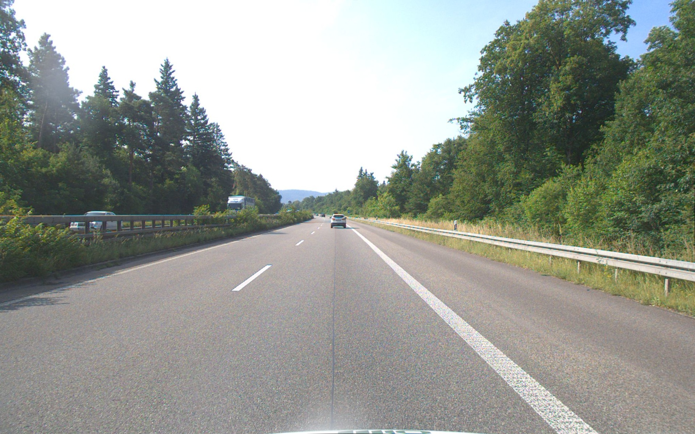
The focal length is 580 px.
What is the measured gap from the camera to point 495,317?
873 cm

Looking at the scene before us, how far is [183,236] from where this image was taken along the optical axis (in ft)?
84.1

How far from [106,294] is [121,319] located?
9.29ft

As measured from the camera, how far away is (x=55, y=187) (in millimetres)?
68170

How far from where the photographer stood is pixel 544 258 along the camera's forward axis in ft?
55.7

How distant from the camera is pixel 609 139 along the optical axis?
1856 inches

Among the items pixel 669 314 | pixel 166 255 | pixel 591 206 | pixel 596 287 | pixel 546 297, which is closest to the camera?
pixel 669 314

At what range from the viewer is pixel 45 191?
67143mm

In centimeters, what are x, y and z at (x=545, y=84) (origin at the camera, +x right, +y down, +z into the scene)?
(2075, -1322, 6299)

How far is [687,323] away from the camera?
8375mm

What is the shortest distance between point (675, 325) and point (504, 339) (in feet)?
9.30

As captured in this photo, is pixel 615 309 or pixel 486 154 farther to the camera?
pixel 486 154

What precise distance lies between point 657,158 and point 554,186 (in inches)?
525

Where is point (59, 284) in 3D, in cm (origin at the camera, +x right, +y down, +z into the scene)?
(-636, 146, 1264)

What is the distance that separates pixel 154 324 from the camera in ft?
26.3

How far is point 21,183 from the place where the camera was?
63.1m

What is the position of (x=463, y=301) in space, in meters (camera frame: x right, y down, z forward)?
(1.95, 1.48, 10.32)

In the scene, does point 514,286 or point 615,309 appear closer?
point 615,309

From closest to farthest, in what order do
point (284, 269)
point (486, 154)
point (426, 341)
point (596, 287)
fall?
point (426, 341)
point (596, 287)
point (284, 269)
point (486, 154)

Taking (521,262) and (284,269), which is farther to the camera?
(521,262)

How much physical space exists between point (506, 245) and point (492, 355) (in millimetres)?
15730

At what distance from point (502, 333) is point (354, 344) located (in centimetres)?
210

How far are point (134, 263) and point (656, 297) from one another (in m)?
13.7
